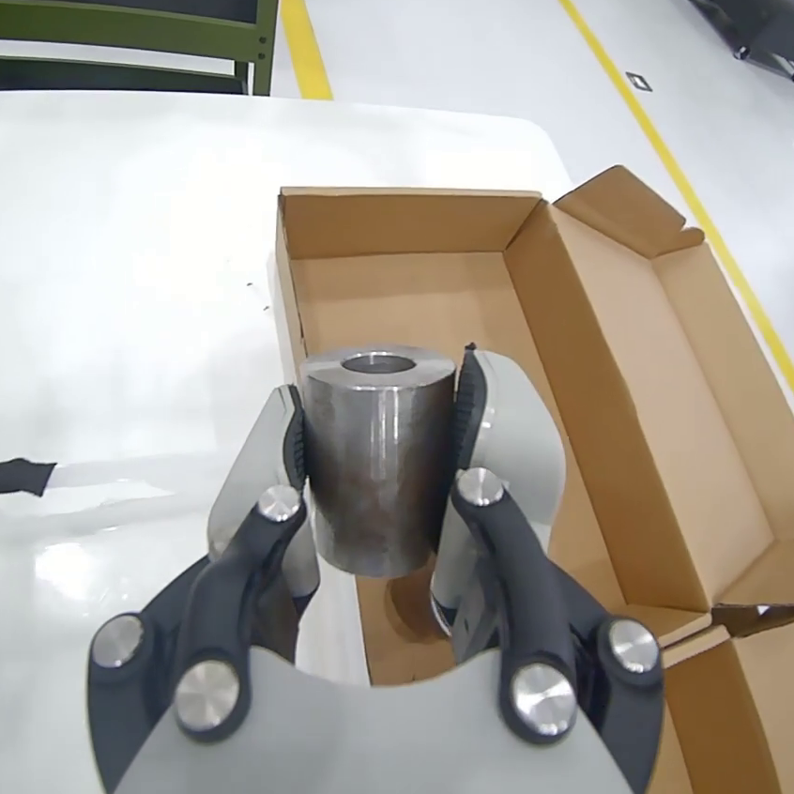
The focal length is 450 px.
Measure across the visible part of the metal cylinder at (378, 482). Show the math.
Actual span: about 5.9 cm
Edges: (378, 346), (378, 577)
Span in pixels = 577 - 346 = 231 px
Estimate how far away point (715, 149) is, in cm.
178.3
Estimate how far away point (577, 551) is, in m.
0.322
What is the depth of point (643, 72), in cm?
185.5
